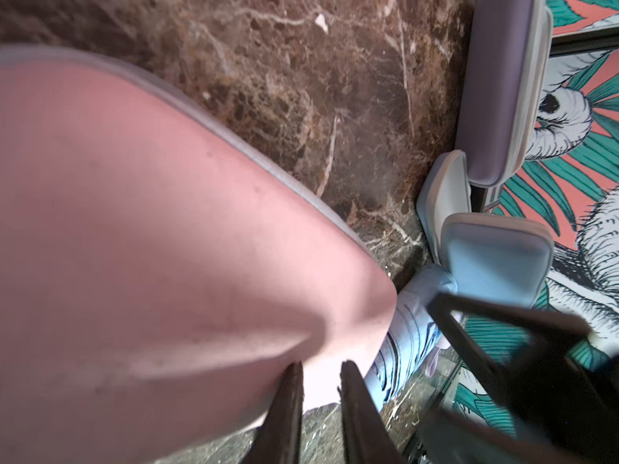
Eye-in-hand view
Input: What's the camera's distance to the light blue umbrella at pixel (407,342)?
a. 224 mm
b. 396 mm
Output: a.
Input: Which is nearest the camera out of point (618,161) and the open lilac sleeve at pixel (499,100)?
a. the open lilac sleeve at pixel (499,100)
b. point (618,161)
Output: a.
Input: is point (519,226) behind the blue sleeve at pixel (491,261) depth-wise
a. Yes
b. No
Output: b.
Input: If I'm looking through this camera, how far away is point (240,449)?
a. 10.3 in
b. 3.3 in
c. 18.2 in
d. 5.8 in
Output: d.
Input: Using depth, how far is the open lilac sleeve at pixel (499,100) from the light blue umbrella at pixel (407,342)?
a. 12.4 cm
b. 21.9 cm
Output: b.
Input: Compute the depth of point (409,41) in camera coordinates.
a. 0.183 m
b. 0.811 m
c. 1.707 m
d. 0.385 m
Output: a.
